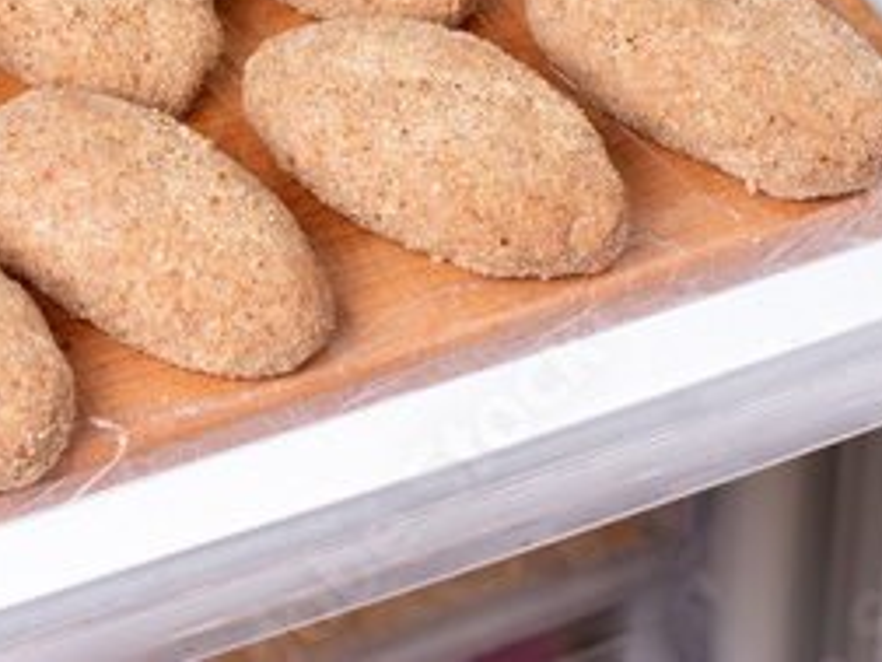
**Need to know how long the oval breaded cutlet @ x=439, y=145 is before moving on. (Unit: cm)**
close to 9.3 centimetres

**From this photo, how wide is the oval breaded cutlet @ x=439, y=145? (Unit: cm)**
About 4.9 centimetres.

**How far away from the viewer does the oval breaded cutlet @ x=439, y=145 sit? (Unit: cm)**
That's 92.5 centimetres.

